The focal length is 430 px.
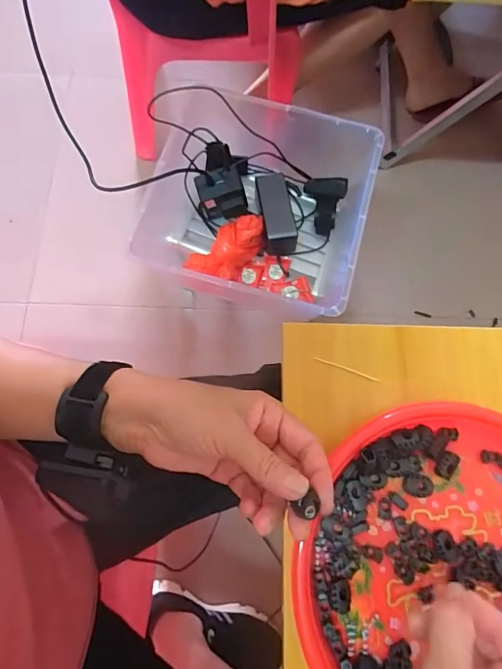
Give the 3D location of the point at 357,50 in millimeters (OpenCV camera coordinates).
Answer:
(212, -569, 801)

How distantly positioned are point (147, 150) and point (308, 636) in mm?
959

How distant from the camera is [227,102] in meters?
0.622

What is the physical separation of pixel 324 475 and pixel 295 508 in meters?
0.026

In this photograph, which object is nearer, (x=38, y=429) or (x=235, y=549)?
(x=38, y=429)

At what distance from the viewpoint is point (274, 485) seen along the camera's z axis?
0.864 ft

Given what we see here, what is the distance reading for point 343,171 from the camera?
27.34 inches

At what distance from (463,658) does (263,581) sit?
25.29 inches

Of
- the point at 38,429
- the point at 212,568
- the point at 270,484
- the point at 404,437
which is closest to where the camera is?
the point at 270,484

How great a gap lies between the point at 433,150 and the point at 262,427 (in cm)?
122.9

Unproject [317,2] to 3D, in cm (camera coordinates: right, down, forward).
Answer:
(10.9, -54.7, 65.4)

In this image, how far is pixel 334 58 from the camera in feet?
2.657

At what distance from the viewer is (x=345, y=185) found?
70.4cm

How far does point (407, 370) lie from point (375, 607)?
7.10 inches

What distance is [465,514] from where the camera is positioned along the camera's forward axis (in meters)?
0.353

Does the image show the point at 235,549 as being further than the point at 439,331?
Yes

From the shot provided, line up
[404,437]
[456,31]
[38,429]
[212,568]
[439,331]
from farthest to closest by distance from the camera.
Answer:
[456,31] → [212,568] → [439,331] → [404,437] → [38,429]

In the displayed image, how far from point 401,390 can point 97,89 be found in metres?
0.893

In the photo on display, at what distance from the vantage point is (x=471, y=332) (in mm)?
383

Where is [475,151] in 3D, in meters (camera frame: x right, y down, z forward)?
(0.662, -0.543, 1.209)

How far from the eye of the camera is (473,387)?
375 mm

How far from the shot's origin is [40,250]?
1.689 m

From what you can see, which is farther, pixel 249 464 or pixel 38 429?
pixel 38 429
